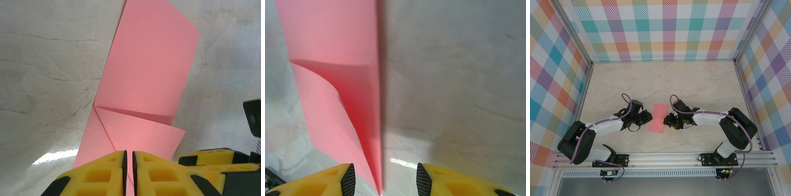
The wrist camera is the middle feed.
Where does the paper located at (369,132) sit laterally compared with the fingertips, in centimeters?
left by 1.1 cm

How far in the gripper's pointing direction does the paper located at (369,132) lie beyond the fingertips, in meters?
0.032 m

